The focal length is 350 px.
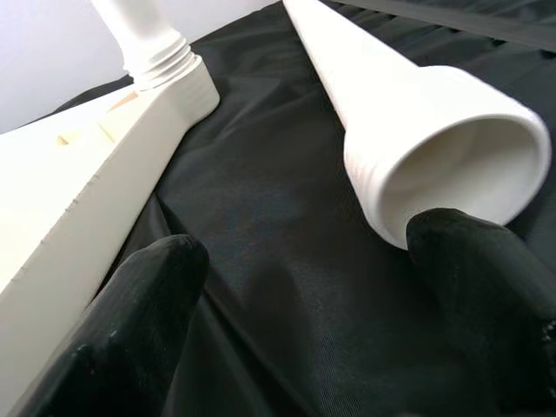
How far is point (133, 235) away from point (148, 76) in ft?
0.383

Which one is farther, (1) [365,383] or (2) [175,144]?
(2) [175,144]

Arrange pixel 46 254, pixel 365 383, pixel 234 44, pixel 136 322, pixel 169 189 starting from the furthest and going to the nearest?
pixel 234 44 > pixel 169 189 > pixel 46 254 > pixel 365 383 > pixel 136 322

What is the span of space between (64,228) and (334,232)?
0.377ft

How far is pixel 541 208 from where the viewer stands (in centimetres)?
11.1

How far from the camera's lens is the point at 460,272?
7.5 centimetres

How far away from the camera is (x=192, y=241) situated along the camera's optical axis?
0.096 metres

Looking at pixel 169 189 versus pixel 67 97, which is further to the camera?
pixel 67 97

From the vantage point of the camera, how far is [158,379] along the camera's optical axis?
0.067 m

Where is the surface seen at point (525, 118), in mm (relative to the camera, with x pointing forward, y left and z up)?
(87, -61, 21)

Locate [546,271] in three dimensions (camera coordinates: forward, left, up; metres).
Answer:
(0.064, -0.049, -0.012)

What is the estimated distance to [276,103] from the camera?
241 millimetres

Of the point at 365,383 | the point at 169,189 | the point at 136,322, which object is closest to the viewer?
the point at 136,322

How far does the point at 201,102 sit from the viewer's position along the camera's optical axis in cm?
25.9

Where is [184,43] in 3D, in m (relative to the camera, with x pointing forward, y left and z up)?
(0.242, 0.065, 0.111)

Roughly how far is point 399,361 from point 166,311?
63mm

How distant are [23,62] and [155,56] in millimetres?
301

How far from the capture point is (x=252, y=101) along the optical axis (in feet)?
0.846

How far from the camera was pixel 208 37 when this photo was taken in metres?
0.440

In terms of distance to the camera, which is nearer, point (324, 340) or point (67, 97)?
point (324, 340)

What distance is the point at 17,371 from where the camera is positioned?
0.119m

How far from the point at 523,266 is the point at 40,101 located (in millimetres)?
533

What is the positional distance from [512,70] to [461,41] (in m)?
0.059
